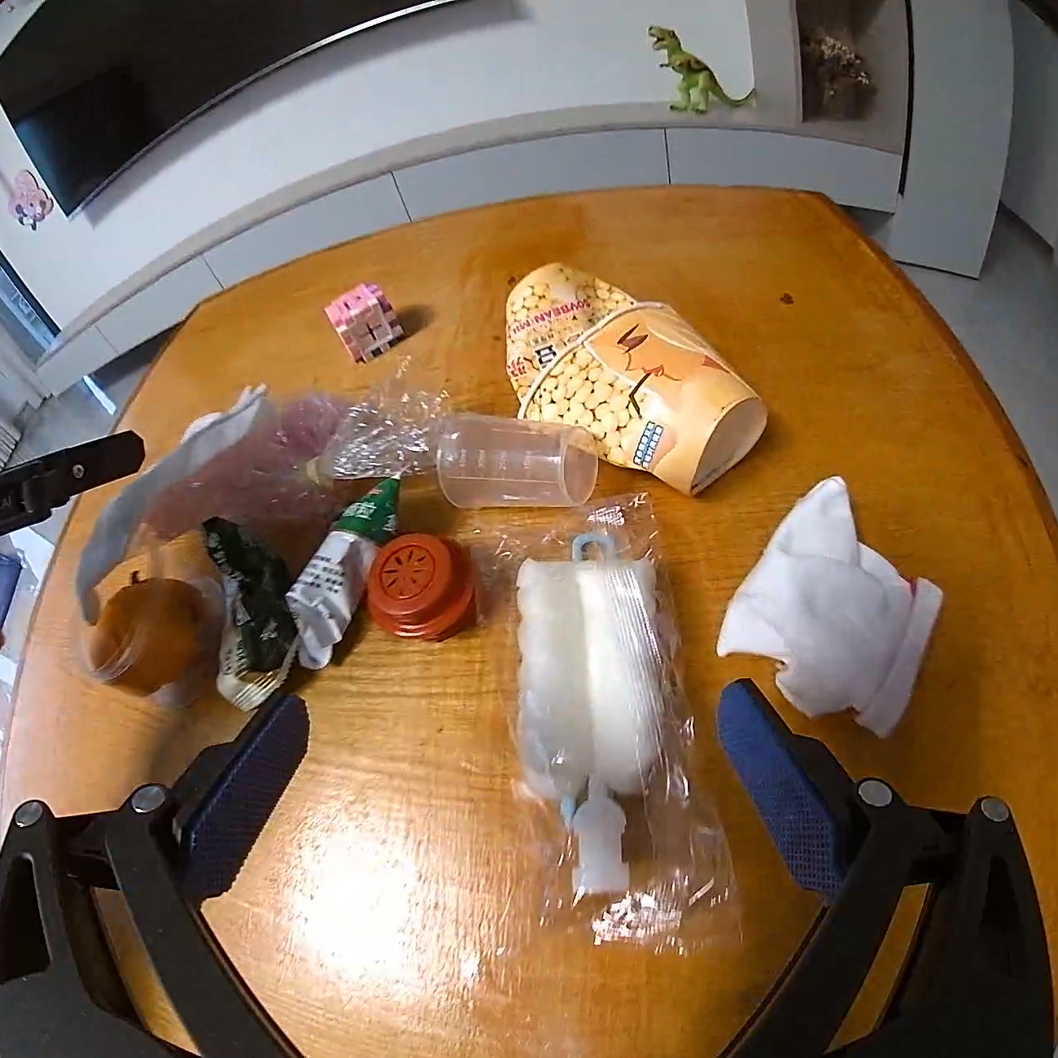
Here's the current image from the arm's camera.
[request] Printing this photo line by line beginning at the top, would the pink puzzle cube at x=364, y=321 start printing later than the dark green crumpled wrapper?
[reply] No
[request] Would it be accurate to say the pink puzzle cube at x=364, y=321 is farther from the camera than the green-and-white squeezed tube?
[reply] Yes
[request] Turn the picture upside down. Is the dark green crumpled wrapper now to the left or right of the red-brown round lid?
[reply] Right
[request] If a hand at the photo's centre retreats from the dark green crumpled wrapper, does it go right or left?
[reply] Right
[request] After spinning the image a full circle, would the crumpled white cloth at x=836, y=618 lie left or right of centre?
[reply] Right
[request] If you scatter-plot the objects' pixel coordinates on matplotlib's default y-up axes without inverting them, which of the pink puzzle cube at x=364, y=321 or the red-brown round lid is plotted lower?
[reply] The pink puzzle cube
